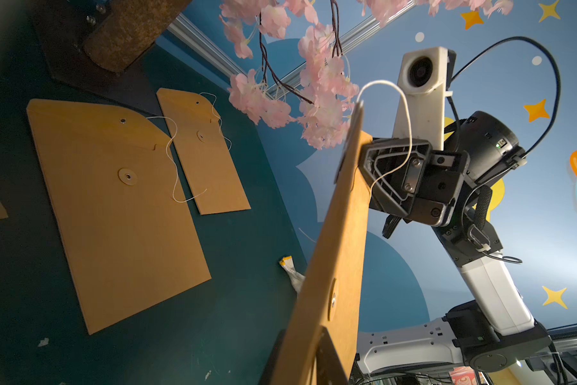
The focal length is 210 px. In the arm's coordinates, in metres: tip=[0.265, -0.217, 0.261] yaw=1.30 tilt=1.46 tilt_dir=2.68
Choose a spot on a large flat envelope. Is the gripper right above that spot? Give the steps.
Large flat envelope: pixel (116, 213)
Where the gripper would land: (303, 331)
Gap right in the picture ≈ -0.050 m
Gap up in the picture ≈ 0.164 m
Picture right, in the arm's axes = (cos(yaw), sin(yaw)) = (cos(1.30), sin(1.30)) = (0.267, 0.964)
Picture up, in the arm's axes = (-sin(yaw), cos(yaw)) = (-0.964, 0.267)
Move = gap right · picture right + gap up · picture up = -0.050 · (0.267, 0.964) + 0.164 · (-0.964, 0.267) = (-0.171, -0.004) m
New position = tip + move = (0.265, -0.217) + (-0.171, -0.004) = (0.094, -0.221) m
Distance to move = √((-0.171)² + (-0.004)²) = 0.171 m
Lined up (within 0.02 m)? 0.171 ≥ 0.02, so no
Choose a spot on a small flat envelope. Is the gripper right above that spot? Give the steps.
Small flat envelope: pixel (203, 159)
Where the gripper would land: (303, 331)
Gap right in the picture ≈ -0.006 m
Gap up in the picture ≈ 0.366 m
Picture right, in the arm's axes = (cos(yaw), sin(yaw)) = (cos(1.30), sin(1.30)) = (0.267, 0.964)
Picture up, in the arm's axes = (-sin(yaw), cos(yaw)) = (-0.964, 0.267)
Move = gap right · picture right + gap up · picture up = -0.006 · (0.267, 0.964) + 0.366 · (-0.964, 0.267) = (-0.354, 0.092) m
New position = tip + move = (0.265, -0.217) + (-0.354, 0.092) = (-0.089, -0.125) m
Distance to move = √((-0.354)² + 0.092²) = 0.366 m
Lined up (within 0.02 m)? 0.366 ≥ 0.02, so no
